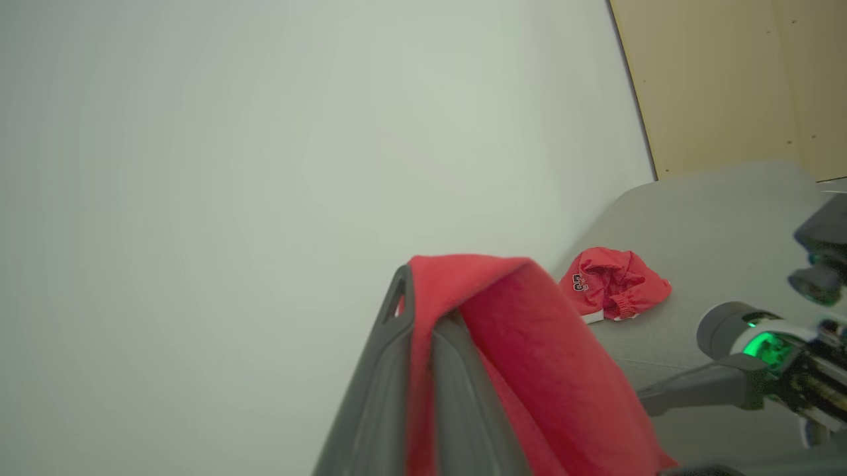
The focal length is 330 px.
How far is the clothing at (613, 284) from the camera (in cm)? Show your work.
Real size: about 13.5 cm
Endpoints: (587, 249), (636, 314)
Size in the image = sqrt((636 - 587)^2 + (314 - 249)^2) = 81 px
Distance from the camera = focal length * real size / size in the image = 330 * 13.5 / 81 = 55.0 cm
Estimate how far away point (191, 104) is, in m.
0.417
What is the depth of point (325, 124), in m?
0.540
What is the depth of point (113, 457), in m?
0.329
